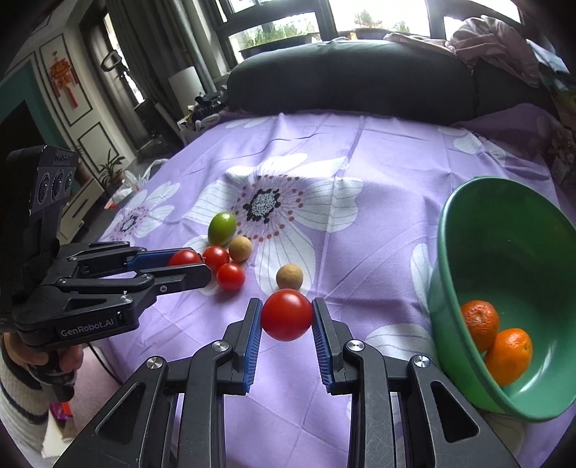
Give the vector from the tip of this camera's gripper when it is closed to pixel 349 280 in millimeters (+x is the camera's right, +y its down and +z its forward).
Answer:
(52, -8, 53)

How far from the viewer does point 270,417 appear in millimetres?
120

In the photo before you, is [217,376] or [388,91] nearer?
[217,376]

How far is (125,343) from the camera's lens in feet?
0.541

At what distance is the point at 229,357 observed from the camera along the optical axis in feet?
0.244

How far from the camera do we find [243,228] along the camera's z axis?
10.66 inches

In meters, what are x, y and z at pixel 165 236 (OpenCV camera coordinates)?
(-0.164, -0.014, 0.268)

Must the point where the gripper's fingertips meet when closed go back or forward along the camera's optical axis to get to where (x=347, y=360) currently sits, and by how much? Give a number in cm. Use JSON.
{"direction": "back", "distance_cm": 5.4}

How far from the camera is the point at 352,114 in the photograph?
1.447 ft

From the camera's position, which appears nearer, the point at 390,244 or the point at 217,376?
the point at 217,376

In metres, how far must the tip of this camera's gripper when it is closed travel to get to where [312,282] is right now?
0.078

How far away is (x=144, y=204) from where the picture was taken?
397 mm

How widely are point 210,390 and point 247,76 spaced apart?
77.4cm

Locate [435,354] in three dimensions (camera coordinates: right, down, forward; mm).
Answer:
(94, 68, 106)

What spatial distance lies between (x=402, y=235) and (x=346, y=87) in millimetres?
475

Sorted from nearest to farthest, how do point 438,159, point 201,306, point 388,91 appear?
point 201,306 < point 438,159 < point 388,91

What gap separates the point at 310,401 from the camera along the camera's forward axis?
125mm

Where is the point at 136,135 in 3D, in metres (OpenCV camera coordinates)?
(-1.670, -1.239, 1.813)

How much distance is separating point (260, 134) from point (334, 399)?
1.657 feet

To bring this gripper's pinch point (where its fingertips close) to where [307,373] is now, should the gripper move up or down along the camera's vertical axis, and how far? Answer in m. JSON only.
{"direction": "down", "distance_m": 0.056}

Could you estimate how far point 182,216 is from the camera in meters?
0.297

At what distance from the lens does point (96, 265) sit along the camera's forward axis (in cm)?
12.6

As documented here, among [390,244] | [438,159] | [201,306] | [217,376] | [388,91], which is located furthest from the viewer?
[388,91]

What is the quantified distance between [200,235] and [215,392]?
23.5cm

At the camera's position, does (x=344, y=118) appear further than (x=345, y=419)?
Yes

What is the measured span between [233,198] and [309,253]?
0.143 metres

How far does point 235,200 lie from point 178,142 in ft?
4.351
